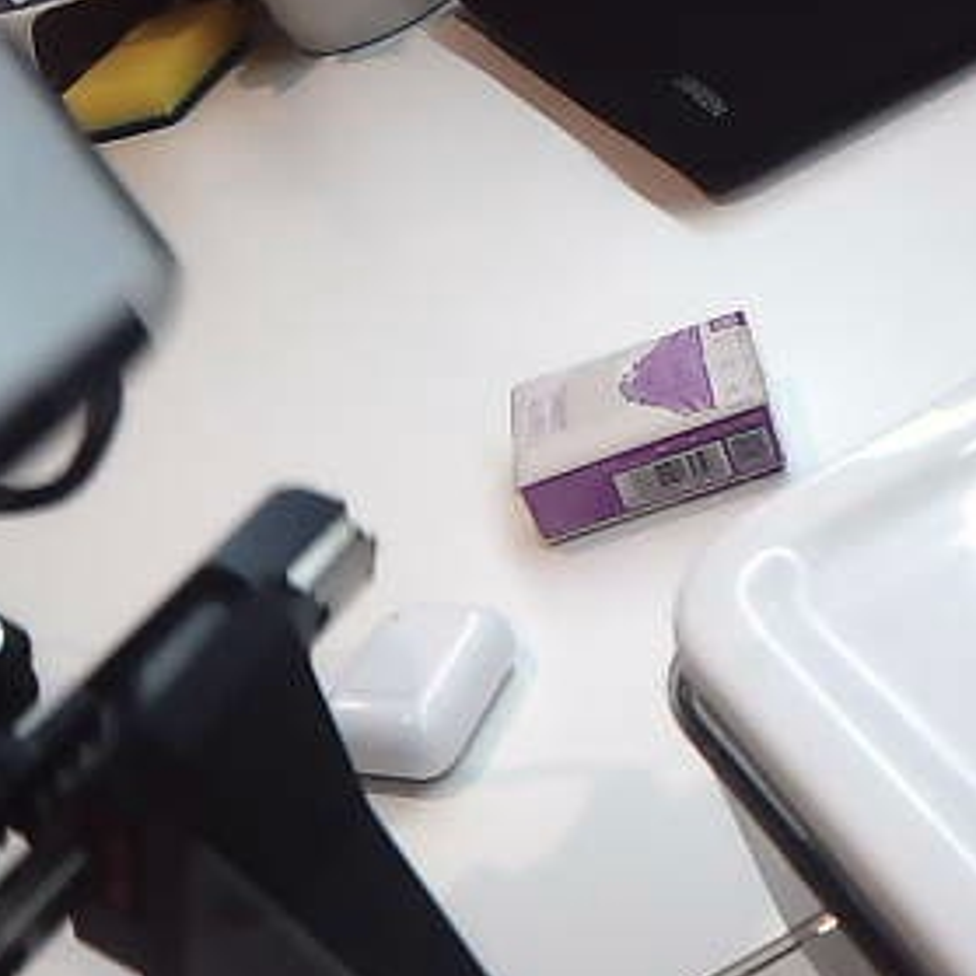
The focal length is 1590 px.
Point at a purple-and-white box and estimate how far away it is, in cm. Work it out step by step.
Pixel: (648, 428)
Edges: (516, 467), (763, 388)
Size in pixels = sqrt((763 - 516)^2 + (467 - 388)^2) = 259 px
Actual size ≈ 7.3 cm
Depth = focal length * actual size / size in pixels = 1590 * 7.3 / 259 = 44.8 cm
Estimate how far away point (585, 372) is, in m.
0.480
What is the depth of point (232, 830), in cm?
17.1
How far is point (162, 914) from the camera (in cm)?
18.4
